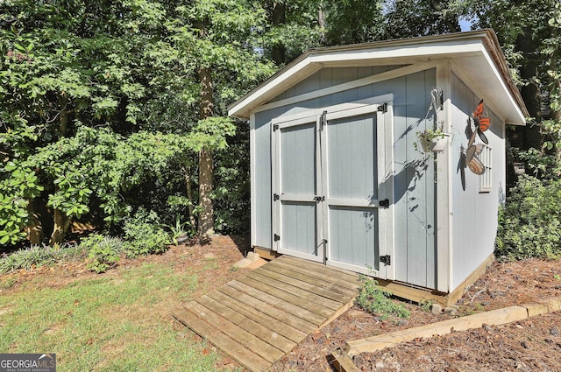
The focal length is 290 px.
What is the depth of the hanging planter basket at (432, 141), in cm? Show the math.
Edges: (418, 136), (450, 136)
True size ≈ 30.7 cm
Size in pixels = 450 − 418 = 32 px
Distance = focal length × true size ÷ size in pixels = 290 × 30.7 ÷ 32 = 278.2 cm
